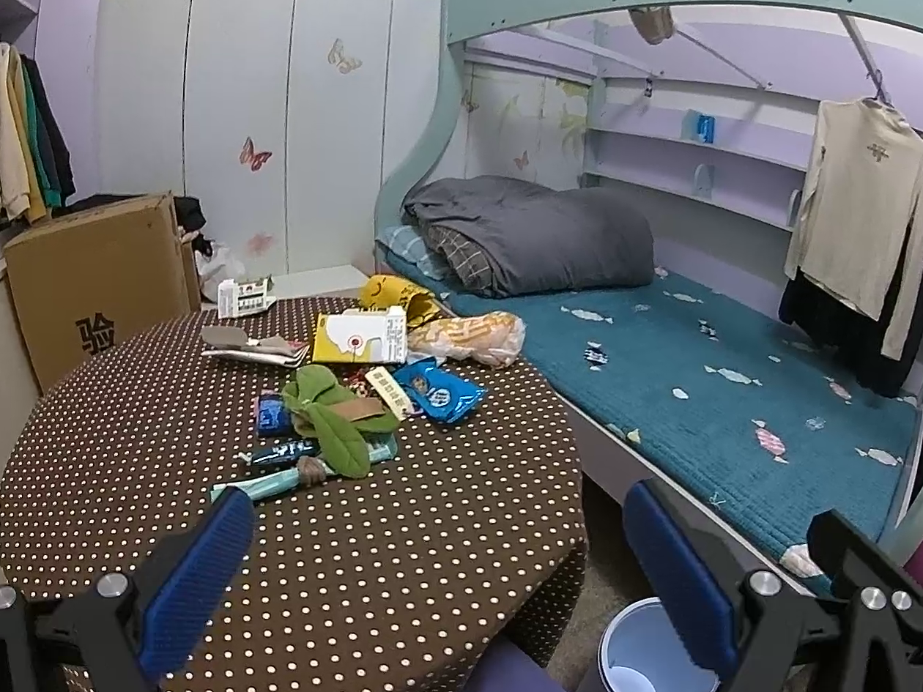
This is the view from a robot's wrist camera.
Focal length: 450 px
(1) To put the cardboard box at (97, 282) at the image centre by turning the camera, should the camera turn right or left?
Solution: Left
(2) Would the cardboard box at (97, 282) appear on the right or left if this photo were shown mirrored?
Solution: Right
